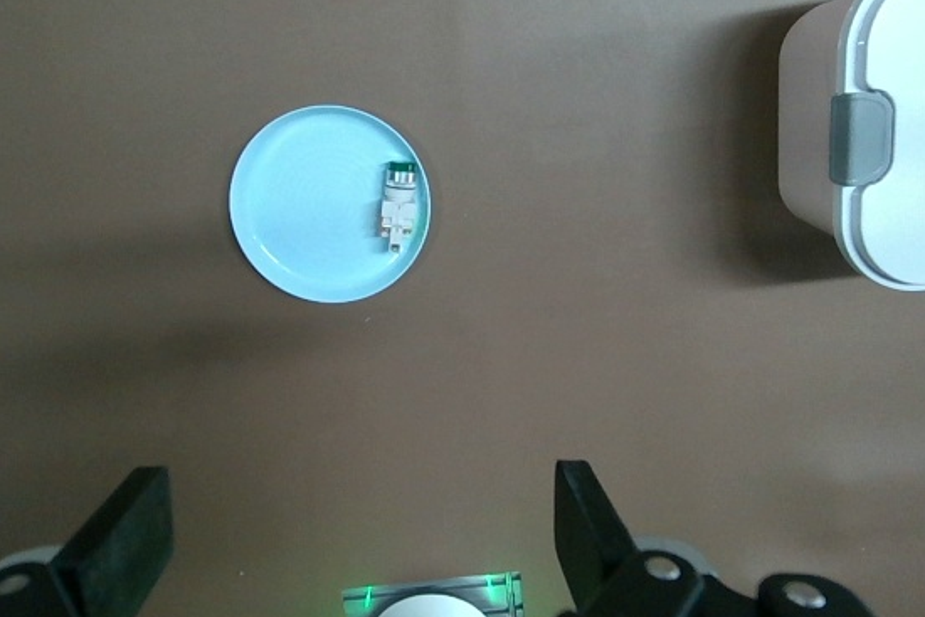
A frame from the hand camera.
The plate seen at (306, 184) is approximately 18.6 cm in width.
The estimated depth of the plate seen at (306, 184) from the camera is 60.9 cm.
